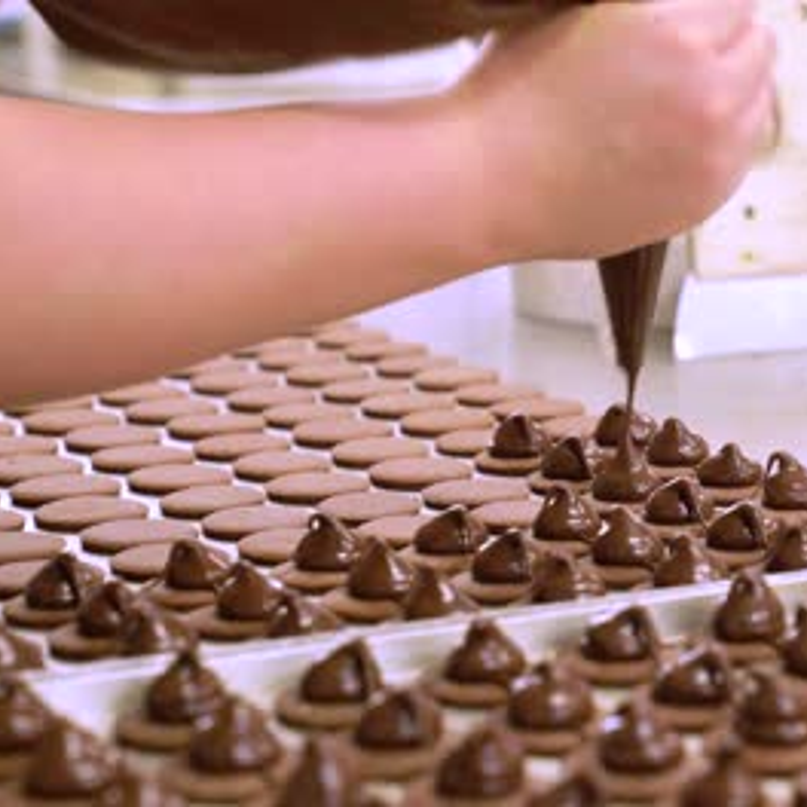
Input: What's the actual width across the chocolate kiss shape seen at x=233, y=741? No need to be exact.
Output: Best guess: 3 cm.
